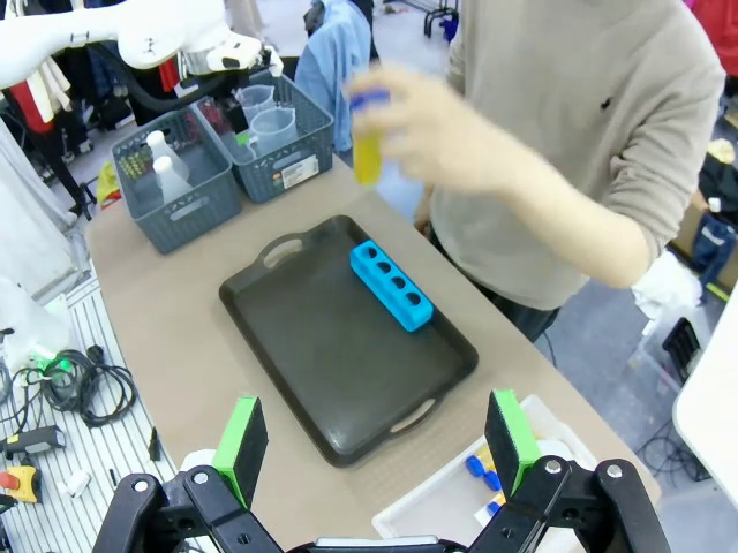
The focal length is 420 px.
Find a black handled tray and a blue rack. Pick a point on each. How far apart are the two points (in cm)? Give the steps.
Black handled tray: pixel (336, 357), depth ~ 67.0 cm
Blue rack: pixel (392, 285), depth ~ 67.1 cm
Difference in the image plane ~ 14.9 cm
Depth difference = 67.1 - 67.0 = 0.1 cm
Straight-line distance = sqrt(difference in the image plane**2 + depth difference**2) = sqrt(14.9**2 + 0.1**2) = 14.9 cm
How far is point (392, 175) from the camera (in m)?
2.17
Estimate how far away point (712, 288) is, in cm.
164.2
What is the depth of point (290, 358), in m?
0.67
